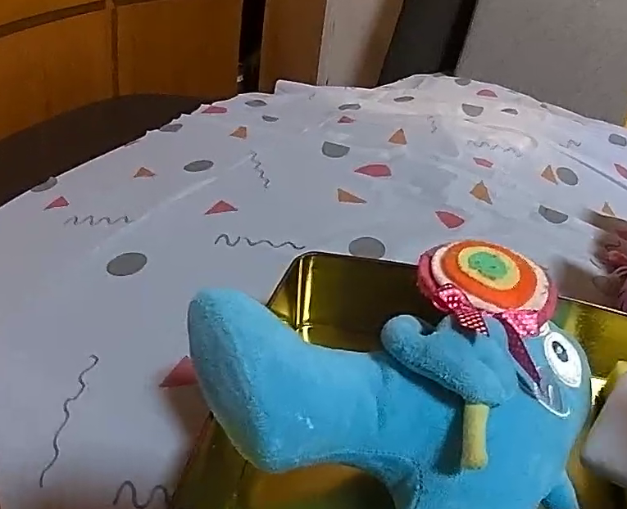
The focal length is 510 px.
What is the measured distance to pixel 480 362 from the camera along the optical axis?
162 mm

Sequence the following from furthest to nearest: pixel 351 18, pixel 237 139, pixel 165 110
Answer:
pixel 351 18, pixel 165 110, pixel 237 139

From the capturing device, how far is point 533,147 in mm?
600

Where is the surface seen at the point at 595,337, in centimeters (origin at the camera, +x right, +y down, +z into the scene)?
(16.2, 4.2, 25.5)

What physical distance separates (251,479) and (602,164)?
617mm

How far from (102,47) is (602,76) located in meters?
0.942

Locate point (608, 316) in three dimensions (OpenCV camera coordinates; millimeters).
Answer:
(166, 28, 249)

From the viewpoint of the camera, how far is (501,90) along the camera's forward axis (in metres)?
0.884

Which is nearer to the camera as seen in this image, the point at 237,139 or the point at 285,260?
the point at 285,260

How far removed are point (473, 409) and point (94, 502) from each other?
0.169 metres

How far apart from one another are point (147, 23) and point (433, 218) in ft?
2.526

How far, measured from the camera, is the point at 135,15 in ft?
2.806

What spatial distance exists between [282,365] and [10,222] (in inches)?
15.24

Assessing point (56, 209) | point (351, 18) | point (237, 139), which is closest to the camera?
point (56, 209)

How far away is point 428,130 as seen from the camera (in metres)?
0.599

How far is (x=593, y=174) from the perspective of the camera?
569 mm

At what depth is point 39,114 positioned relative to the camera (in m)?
0.750

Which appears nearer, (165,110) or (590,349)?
(590,349)

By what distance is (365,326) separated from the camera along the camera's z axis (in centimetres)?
28.6

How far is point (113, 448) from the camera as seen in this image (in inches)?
8.54

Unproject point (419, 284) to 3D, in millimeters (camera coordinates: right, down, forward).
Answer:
(43, 12, 202)

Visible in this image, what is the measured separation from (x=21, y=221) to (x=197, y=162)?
0.613 ft

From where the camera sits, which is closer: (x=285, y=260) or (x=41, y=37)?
(x=285, y=260)
